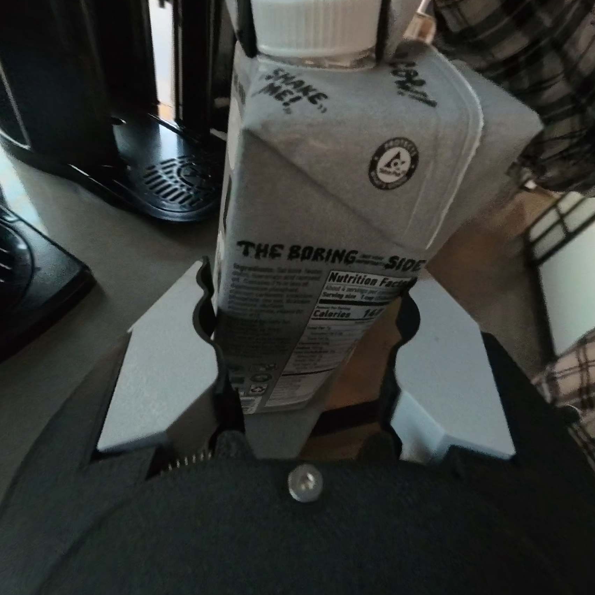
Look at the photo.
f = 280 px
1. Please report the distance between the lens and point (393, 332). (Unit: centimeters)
Close to 51.8cm.
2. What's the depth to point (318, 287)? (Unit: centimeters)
10.0cm, roughly.
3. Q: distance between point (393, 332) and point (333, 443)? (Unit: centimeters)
22.6cm
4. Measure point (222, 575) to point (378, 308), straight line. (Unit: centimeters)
Somewhere around 9.1cm.
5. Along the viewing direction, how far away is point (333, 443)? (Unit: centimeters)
Depth: 39.1cm.
